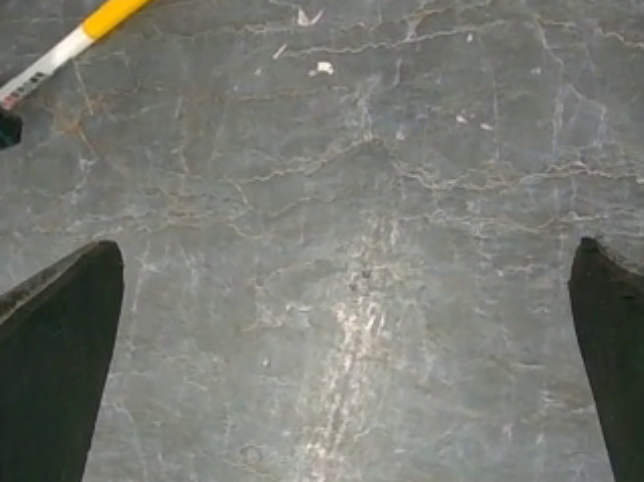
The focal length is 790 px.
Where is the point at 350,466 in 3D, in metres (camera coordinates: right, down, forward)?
(0.012, 0.089, 0.321)

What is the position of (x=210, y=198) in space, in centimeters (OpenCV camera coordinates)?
(-4.9, -1.9, 35.1)

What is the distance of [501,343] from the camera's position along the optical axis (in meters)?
0.298

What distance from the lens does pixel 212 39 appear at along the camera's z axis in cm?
35.4

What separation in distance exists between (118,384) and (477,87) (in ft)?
0.678

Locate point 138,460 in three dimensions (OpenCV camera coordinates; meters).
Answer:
(-0.081, 0.096, 0.362)

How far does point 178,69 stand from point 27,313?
10.45 inches

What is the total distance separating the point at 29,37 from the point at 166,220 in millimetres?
128

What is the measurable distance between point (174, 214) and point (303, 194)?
0.064 metres

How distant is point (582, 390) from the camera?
0.939ft

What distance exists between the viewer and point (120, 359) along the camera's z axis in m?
0.367

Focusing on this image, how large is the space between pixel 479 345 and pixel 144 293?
0.504ft

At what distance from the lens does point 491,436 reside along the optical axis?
0.299 m

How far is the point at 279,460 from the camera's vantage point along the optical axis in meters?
0.334

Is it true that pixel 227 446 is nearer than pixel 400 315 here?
No

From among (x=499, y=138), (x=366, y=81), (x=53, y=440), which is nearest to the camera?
(x=53, y=440)

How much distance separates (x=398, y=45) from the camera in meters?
0.318

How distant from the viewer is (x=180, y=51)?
361mm

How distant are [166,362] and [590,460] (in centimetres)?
18.1

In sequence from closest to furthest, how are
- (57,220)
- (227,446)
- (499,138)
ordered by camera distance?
(499,138) < (227,446) < (57,220)

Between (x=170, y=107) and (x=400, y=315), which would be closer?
(x=400, y=315)

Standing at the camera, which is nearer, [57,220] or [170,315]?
[170,315]

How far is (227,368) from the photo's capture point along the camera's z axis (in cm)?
34.5
